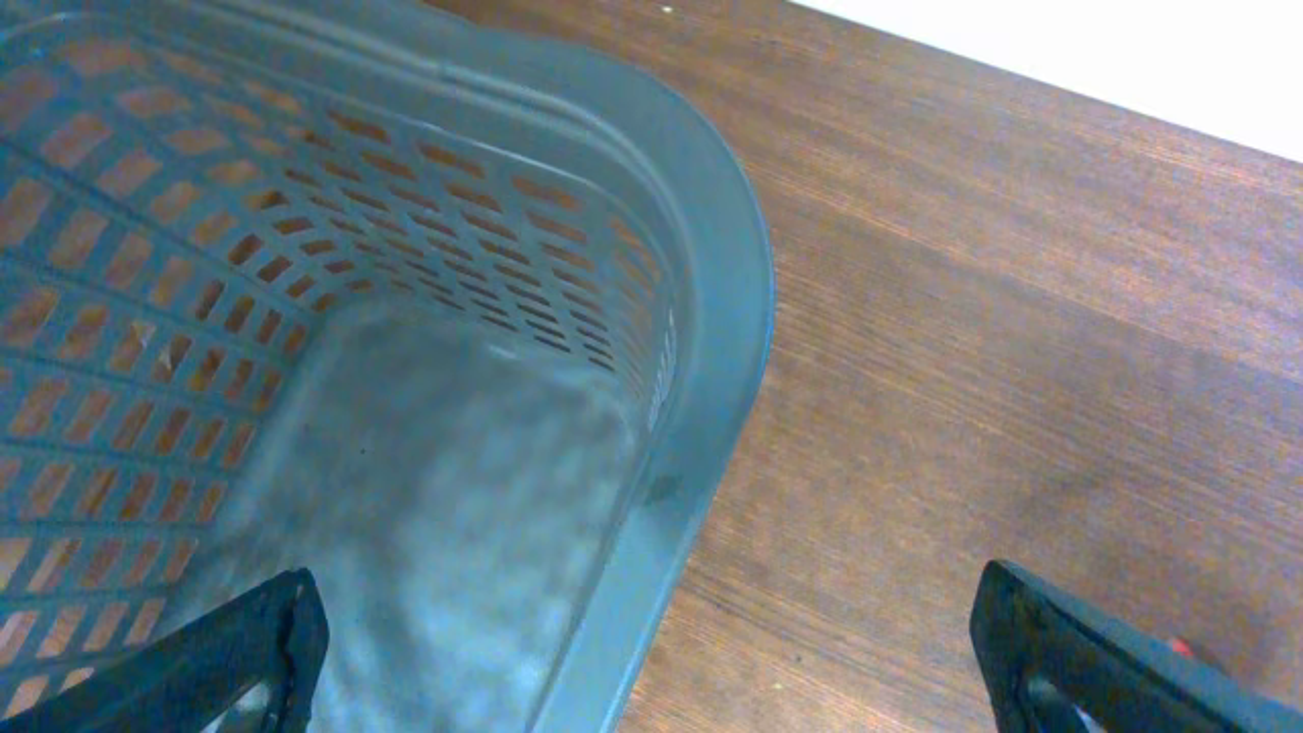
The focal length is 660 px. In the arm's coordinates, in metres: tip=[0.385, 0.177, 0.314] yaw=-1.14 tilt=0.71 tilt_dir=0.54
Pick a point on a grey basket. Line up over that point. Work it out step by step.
Grey basket: pixel (450, 263)
Spot straight below the gripper: (664, 584)
Gap right in the image ≈ -0.117 m
Gap up in the image ≈ 0.138 m
Image right, in the arm's axes = (cos(yaw), sin(yaw)) = (cos(-1.14), sin(-1.14)) = (0.418, -0.909)
Image up, in the arm's axes = (-sin(yaw), cos(yaw)) = (0.909, 0.418)
Move = gap right × image right + gap up × image up = -0.117 × (0.418, -0.909) + 0.138 × (0.909, 0.418) = (0.077, 0.164) m
Target = tip + move = (0.385, 0.177) + (0.077, 0.164) = (0.462, 0.341) m
Distance to move = √(0.077² + 0.164²) = 0.181 m
Lined up already (within 0.02 m)? 0.181 ≥ 0.02, so no
